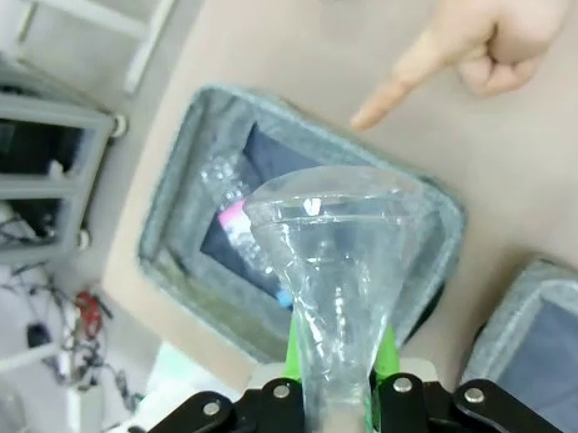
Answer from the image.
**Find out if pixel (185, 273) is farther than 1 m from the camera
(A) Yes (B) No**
(B) No

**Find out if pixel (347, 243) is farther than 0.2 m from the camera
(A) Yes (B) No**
(B) No

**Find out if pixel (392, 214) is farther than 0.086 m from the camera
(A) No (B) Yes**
(B) Yes

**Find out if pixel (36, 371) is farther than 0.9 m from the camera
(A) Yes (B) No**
(A) Yes

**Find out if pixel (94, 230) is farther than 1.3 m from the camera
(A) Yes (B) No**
(A) Yes

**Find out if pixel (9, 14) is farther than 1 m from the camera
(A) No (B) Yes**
(B) Yes

